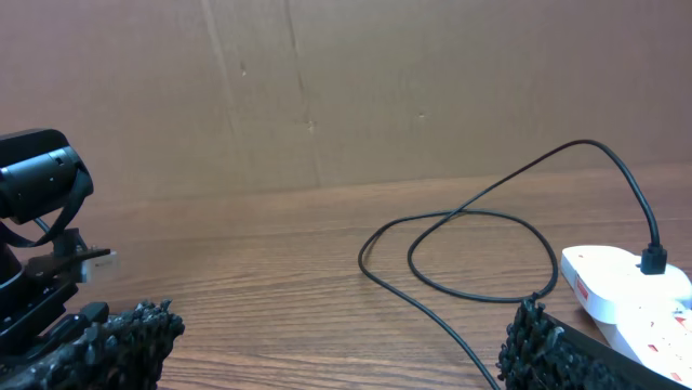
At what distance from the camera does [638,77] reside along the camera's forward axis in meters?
0.50

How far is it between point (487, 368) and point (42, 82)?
870 mm

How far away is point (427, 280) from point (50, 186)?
0.36 meters

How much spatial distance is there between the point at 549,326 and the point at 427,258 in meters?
0.35

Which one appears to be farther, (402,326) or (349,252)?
(349,252)

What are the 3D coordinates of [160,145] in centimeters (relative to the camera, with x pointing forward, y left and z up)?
(68.3, 35.7, 9.3)

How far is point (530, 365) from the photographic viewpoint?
85 mm

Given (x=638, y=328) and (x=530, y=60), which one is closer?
(x=638, y=328)

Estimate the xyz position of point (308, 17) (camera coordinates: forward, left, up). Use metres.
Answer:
(0.545, 0.053, 0.273)

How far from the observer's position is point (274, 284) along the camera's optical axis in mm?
420

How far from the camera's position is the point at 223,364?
1.062ft

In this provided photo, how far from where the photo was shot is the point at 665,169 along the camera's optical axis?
513mm

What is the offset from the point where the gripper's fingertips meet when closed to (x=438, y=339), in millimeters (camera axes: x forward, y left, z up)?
(214, -85, -94)

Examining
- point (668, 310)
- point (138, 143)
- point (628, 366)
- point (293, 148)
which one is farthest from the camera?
point (138, 143)

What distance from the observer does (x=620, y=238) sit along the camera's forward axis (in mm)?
389

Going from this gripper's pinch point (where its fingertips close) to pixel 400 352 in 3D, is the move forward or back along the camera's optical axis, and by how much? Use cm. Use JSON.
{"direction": "forward", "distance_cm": 20.9}

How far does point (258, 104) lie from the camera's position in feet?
2.02

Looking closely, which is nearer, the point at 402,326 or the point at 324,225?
the point at 402,326

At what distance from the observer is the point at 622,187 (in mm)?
485

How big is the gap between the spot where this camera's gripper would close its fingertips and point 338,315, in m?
0.28

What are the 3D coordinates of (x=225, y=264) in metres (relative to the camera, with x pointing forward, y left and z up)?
(0.475, 0.159, -0.097)

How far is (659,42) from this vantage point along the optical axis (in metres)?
0.48

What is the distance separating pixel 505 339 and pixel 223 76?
0.57 metres

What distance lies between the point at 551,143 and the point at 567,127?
1.24 inches

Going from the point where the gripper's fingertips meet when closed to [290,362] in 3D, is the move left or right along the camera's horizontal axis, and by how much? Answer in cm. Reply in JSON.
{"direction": "left", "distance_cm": 4.7}

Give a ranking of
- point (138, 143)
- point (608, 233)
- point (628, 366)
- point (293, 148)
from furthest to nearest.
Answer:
point (138, 143) > point (293, 148) > point (608, 233) > point (628, 366)

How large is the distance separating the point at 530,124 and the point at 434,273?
322 millimetres
